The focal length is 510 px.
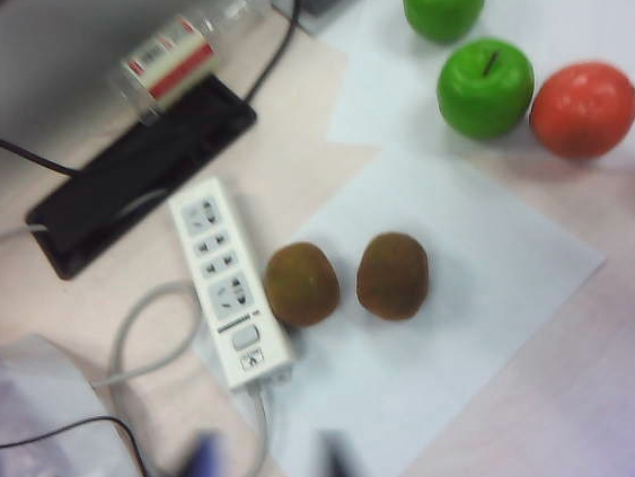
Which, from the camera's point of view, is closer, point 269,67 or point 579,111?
point 579,111

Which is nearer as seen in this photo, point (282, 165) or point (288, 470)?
point (288, 470)

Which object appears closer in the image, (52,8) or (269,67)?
(52,8)

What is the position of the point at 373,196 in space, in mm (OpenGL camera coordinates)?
(53, 40, -482)

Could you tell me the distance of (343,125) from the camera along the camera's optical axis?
0.524 metres

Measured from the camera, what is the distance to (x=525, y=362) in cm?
39.3

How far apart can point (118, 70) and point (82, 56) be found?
4.4cm

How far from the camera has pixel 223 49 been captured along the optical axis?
0.596 meters

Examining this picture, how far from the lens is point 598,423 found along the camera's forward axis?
14.37 inches

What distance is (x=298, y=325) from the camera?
418mm

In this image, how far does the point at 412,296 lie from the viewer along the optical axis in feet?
1.299

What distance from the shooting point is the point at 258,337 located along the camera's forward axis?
41.4 centimetres

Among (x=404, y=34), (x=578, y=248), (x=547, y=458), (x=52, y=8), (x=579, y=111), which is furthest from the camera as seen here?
(x=404, y=34)

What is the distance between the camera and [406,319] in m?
0.426

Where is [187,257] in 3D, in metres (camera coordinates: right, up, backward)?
(-0.117, -0.017, -0.462)

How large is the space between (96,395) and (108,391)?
0.130 feet

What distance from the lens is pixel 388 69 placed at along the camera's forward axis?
53.9 centimetres

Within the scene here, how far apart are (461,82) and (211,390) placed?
337mm

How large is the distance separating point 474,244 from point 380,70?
0.720ft

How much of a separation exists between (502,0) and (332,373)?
42.2 centimetres

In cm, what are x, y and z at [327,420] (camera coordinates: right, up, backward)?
(0.8, -14.5, -41.0)

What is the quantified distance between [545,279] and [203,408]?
30.3 centimetres

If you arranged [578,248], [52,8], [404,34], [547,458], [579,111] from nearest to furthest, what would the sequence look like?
[547,458]
[579,111]
[578,248]
[52,8]
[404,34]
